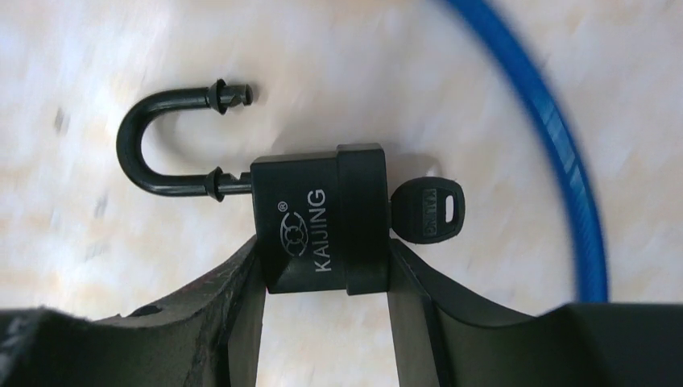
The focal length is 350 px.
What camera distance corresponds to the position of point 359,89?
5.47 inches

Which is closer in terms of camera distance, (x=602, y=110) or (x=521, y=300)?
(x=602, y=110)

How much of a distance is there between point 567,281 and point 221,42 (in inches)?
7.38

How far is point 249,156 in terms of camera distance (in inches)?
5.84

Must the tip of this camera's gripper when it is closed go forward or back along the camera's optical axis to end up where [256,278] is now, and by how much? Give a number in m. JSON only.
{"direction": "back", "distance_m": 0.046}

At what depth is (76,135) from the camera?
5.76 inches

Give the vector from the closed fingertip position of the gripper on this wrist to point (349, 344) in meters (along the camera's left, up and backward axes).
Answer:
(-0.008, -0.056, -0.030)

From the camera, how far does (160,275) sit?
0.168 m

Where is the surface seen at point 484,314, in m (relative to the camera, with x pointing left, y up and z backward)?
(-0.028, -0.024, -0.069)

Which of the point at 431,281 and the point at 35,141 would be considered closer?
the point at 431,281

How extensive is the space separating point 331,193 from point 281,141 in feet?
0.130

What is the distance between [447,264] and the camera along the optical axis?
164 millimetres

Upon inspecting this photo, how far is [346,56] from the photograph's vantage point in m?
0.135

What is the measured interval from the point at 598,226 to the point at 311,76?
14.2 cm

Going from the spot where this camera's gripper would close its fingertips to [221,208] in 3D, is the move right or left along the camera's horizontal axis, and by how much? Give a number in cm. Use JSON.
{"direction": "left", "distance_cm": 5.0}

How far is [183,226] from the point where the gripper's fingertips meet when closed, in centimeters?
7.0

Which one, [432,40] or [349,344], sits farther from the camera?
[349,344]

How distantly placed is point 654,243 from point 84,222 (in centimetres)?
26.4

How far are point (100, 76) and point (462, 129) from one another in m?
0.148

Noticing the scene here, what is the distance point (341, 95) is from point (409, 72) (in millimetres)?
28

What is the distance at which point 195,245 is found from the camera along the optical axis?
162mm

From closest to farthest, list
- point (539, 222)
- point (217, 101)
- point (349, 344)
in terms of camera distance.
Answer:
point (217, 101), point (539, 222), point (349, 344)

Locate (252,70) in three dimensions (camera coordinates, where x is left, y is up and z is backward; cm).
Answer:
(3.5, 4.9, -13.7)

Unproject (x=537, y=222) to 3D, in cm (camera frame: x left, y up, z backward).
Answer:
(-8.8, -1.2, -15.6)

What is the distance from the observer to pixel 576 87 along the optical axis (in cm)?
13.8

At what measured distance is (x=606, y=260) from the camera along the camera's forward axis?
16.2 cm

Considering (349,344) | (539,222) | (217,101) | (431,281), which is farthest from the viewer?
(349,344)
